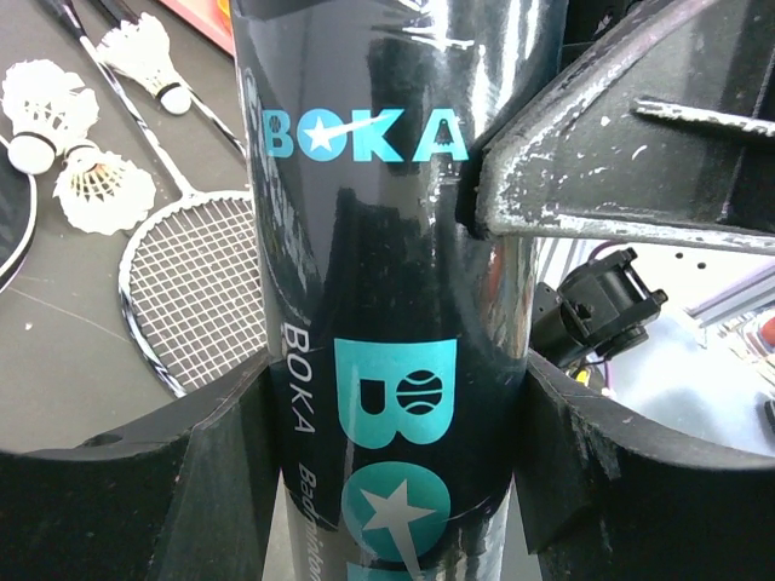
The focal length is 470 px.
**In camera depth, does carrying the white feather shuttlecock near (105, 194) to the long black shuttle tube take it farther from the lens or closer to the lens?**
closer

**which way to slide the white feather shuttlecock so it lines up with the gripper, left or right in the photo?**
right

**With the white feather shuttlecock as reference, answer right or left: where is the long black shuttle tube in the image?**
right

